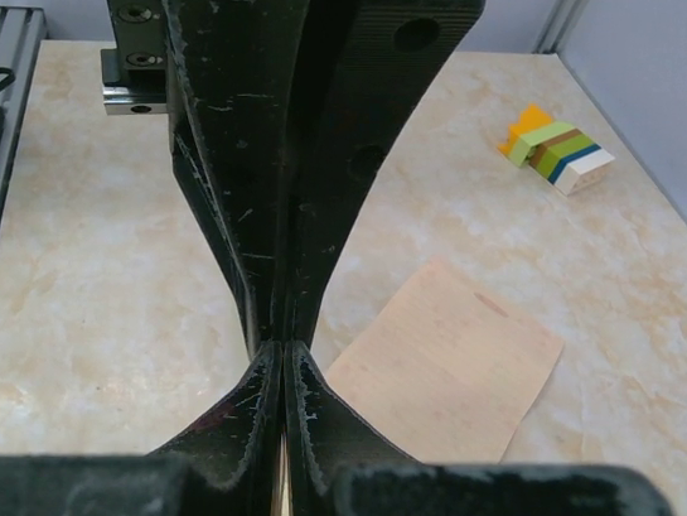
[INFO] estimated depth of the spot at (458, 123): 68 cm
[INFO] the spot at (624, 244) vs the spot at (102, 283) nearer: the spot at (102, 283)
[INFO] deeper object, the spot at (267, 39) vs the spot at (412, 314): the spot at (412, 314)
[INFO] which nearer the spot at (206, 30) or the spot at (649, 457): the spot at (206, 30)
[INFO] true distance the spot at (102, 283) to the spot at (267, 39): 41 cm
